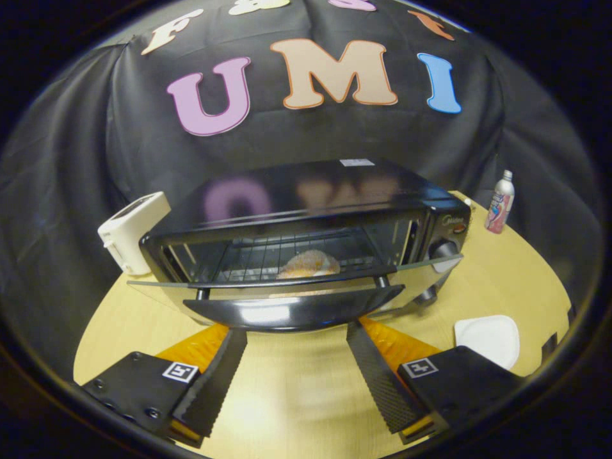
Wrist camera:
(1) Pixel 355,374 is how far from the camera? A rough figure will do. Spell it out.
Solution: Seven inches
(2) Which is farther out, pixel 334,338 or pixel 477,214?
Solution: Pixel 477,214
(3) Note to self: check how much farther pixel 129,192 is from the camera than pixel 120,226. A rough figure will do. Spell it out.
Solution: Twelve inches
